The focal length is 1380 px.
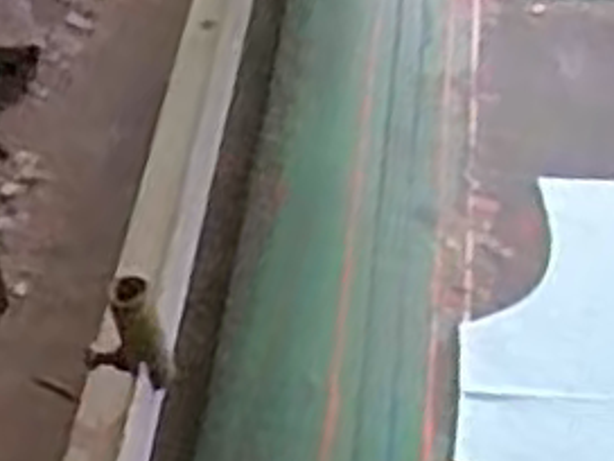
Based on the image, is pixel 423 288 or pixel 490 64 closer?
pixel 423 288

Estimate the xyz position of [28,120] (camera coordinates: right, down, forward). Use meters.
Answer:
(-0.440, -0.173, 2.186)

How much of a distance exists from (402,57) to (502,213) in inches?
5.48

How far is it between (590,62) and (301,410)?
31.8cm

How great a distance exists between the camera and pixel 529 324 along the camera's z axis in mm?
681

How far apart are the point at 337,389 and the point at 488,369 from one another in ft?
0.241

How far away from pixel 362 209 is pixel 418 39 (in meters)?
0.131

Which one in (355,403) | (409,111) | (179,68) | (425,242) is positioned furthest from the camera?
(179,68)

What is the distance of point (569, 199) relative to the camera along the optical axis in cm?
75.2

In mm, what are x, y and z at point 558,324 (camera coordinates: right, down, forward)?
(124, 46, 680)

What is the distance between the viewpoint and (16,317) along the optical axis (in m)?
1.888

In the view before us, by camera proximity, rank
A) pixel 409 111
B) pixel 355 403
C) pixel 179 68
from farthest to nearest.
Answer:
pixel 179 68 > pixel 409 111 > pixel 355 403

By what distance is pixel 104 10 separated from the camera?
248.2 cm

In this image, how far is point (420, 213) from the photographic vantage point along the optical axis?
754mm

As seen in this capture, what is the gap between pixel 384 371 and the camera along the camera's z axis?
0.666 m

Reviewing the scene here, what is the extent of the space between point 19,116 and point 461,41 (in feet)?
4.736

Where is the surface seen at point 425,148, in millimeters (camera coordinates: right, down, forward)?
(69, -48, 803)

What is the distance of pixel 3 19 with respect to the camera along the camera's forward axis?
2.356 m

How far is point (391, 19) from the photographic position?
85.5 centimetres

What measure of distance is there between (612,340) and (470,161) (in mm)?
156

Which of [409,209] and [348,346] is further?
[409,209]

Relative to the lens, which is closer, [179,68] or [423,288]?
[423,288]

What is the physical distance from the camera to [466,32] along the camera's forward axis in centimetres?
86.5
